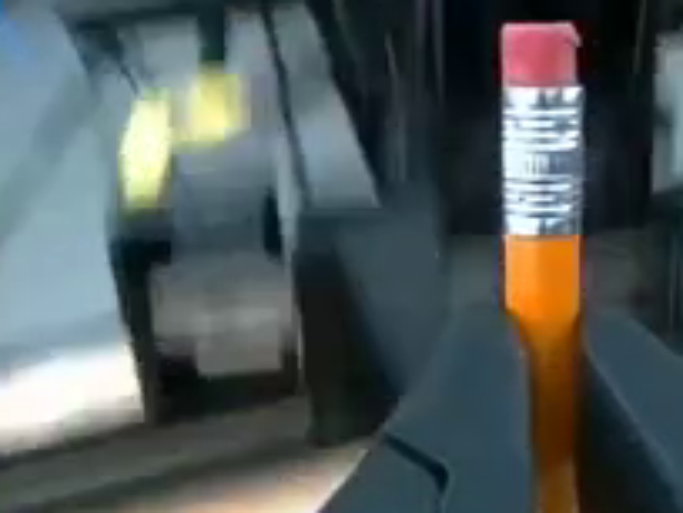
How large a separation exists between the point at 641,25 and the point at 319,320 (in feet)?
0.287

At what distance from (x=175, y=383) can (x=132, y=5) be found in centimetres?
92.1

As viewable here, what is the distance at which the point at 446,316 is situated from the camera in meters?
0.200

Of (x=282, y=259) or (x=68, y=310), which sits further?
(x=68, y=310)

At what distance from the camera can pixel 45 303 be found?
9.185 ft

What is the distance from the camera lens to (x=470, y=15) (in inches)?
8.33

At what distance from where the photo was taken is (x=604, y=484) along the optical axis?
8.6 cm

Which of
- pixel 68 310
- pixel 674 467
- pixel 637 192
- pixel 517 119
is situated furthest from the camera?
pixel 68 310

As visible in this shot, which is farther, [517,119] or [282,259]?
[282,259]

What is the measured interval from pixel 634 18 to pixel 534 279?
127 mm

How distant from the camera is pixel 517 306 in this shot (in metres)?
0.103

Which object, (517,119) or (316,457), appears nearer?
(517,119)

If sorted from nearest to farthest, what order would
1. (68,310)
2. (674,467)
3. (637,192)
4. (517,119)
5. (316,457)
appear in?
(674,467)
(517,119)
(637,192)
(316,457)
(68,310)

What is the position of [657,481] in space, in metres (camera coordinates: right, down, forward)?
(0.021, 0.015, 0.072)

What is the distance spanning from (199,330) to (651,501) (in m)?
0.179

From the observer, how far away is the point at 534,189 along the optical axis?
100 mm

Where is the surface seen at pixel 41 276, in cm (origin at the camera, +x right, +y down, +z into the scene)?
(-77.5, 4.5, 294.5)

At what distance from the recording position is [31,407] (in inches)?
28.16

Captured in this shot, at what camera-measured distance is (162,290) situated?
0.775ft

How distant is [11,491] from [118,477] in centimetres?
6.5

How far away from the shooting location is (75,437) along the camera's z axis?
0.664m

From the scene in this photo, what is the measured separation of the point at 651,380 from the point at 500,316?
1.9cm

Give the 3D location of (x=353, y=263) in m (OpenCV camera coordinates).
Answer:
(0.003, 0.001, 0.205)
